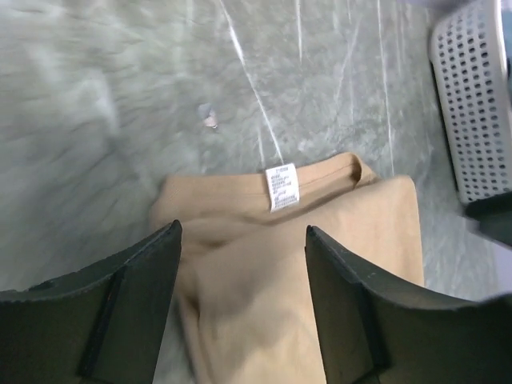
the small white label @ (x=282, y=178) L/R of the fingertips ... right
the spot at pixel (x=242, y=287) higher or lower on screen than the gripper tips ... lower
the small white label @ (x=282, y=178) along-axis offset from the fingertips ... 66 mm
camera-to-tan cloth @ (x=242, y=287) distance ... 164 mm
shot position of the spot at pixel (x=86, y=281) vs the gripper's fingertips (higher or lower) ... lower
